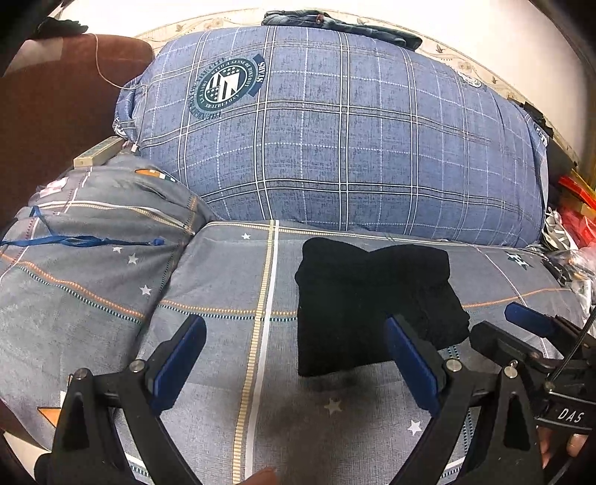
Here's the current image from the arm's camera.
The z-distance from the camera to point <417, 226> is 47 centimetres.
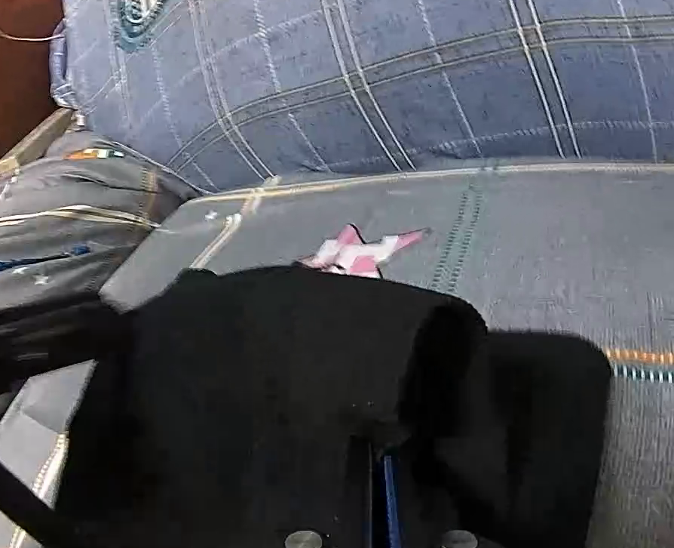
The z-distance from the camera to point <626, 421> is 14 centimetres.
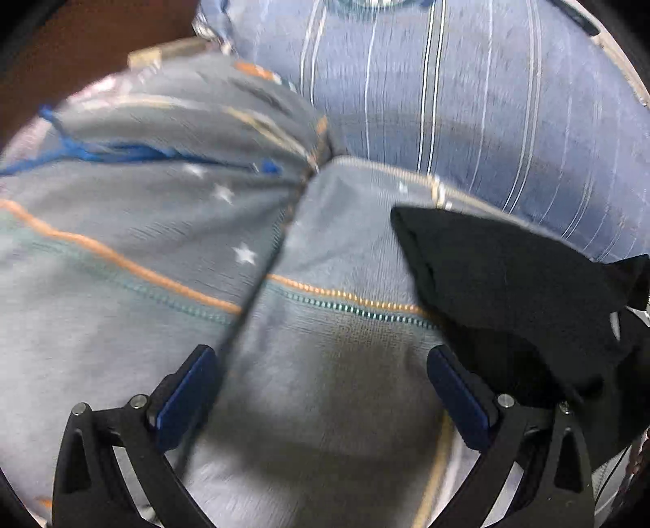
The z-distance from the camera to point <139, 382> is 8 centimetres.
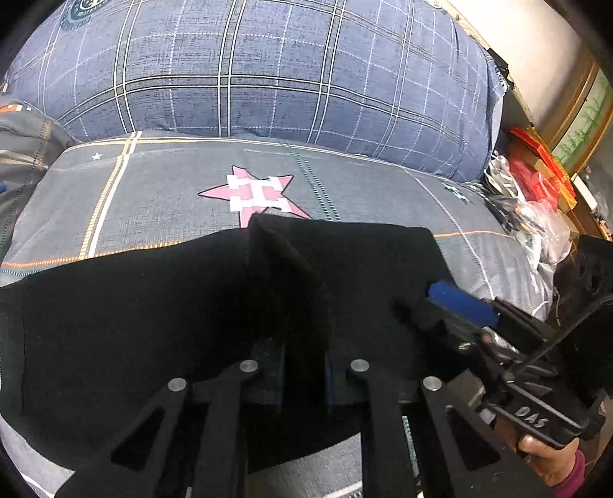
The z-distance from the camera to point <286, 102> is 31 centimetres.
